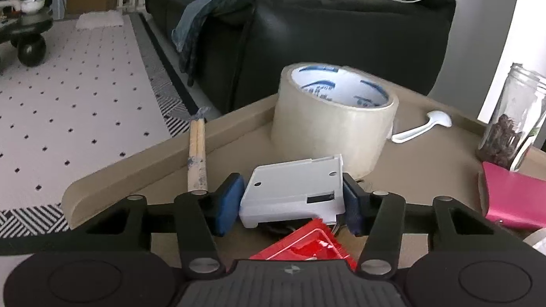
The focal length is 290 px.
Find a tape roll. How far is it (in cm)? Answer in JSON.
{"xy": [330, 110], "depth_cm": 17.4}
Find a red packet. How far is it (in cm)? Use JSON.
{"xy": [313, 242], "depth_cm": 11.5}
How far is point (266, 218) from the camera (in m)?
0.122
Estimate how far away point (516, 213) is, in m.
0.152
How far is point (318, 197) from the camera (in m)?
0.122
